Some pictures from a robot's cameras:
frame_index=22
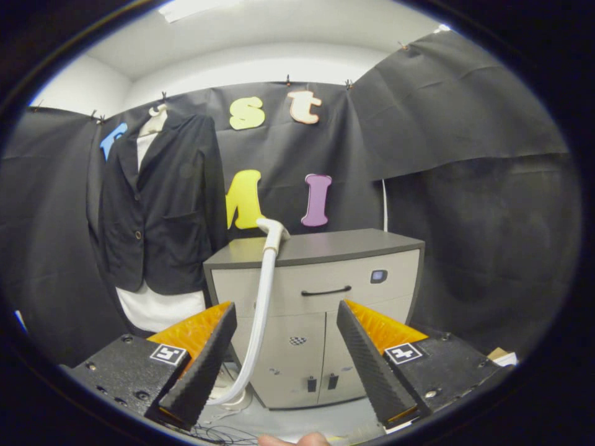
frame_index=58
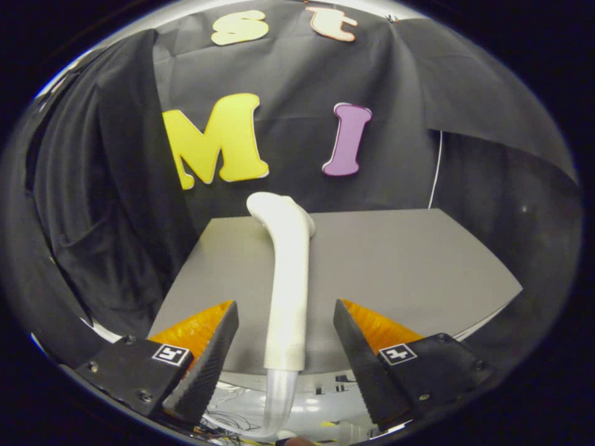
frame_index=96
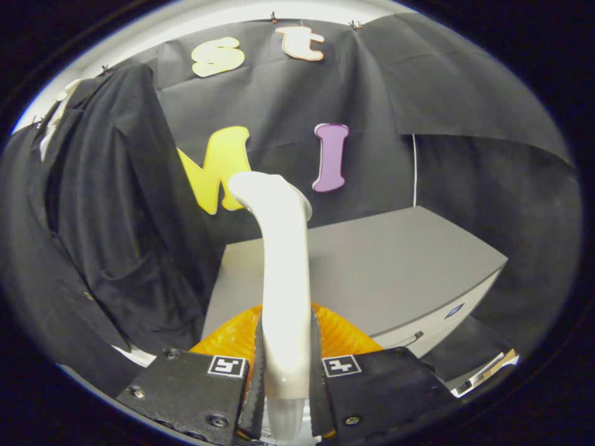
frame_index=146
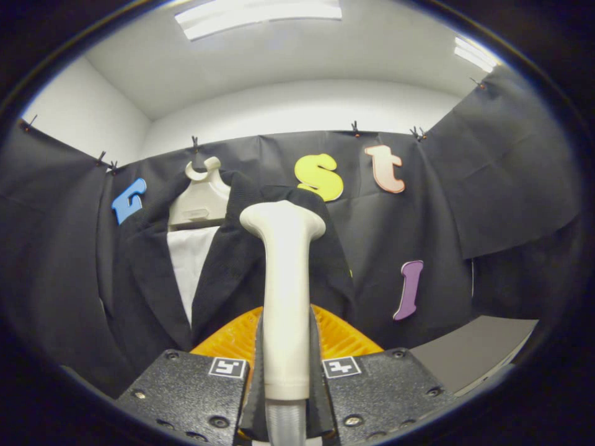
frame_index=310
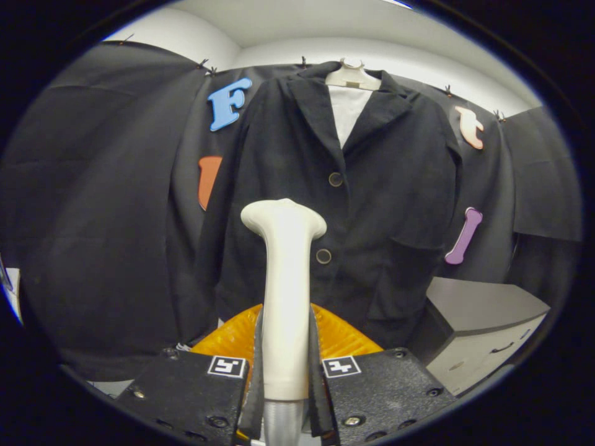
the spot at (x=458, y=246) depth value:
668mm
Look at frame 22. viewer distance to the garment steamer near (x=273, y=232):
469mm
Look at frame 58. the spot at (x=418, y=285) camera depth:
189mm
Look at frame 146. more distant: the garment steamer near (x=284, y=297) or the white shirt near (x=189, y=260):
the white shirt
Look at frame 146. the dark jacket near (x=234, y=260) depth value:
227mm
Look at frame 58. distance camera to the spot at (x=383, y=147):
583mm
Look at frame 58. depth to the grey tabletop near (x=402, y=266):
225mm
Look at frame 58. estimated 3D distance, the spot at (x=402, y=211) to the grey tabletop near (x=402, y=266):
196mm
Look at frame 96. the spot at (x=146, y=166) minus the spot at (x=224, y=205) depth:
-459mm
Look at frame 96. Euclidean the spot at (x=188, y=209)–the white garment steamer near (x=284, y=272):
198mm
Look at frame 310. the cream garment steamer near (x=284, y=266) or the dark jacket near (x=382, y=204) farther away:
the dark jacket
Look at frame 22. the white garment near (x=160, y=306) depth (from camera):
410mm
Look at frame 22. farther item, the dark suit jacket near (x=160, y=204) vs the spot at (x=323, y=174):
the spot at (x=323, y=174)
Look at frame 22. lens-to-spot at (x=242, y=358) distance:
400mm
